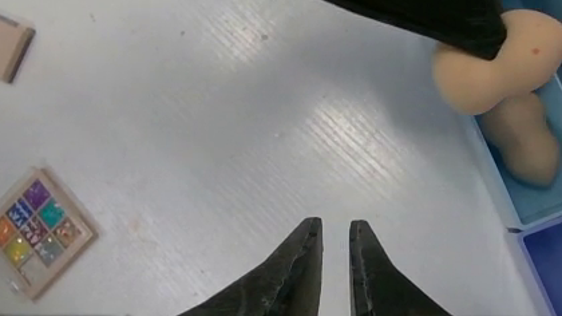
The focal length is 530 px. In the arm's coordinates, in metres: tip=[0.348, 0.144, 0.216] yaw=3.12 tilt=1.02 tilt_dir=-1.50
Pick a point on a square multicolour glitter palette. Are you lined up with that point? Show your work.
Square multicolour glitter palette: at (38, 229)
Going straight down, the gripper lands at: (393, 238)
Offset right in the picture ≈ -0.263 m
Offset up in the picture ≈ 0.006 m
Picture right, in the arm's axes = (cos(yaw), sin(yaw)) = (cos(3.12), sin(3.12)) = (-1.000, 0.022)
Picture up, in the arm's axes = (-sin(yaw), cos(yaw)) = (-0.022, -1.000)
Move = offset right × picture right + offset up × picture up = -0.263 × (-1.000, 0.022) + 0.006 × (-0.022, -1.000) = (0.263, -0.012) m
Goal = tip + move = (0.348, 0.144) + (0.263, -0.012) = (0.611, 0.132) m
Distance to move = √(0.263² + (-0.012)²) = 0.263 m
Lined up (within 0.02 m)? 0.263 ≥ 0.02, so no
